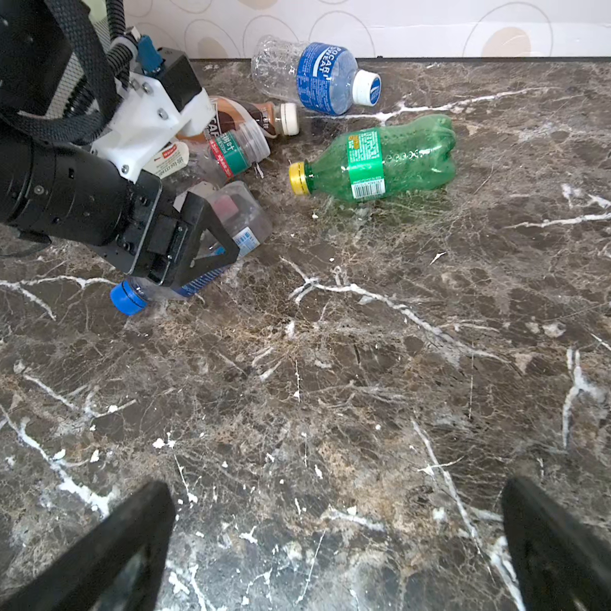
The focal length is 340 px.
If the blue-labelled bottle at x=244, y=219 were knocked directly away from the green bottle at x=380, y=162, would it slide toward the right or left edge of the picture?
left
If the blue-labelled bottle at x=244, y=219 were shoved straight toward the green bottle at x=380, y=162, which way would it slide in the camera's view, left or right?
right
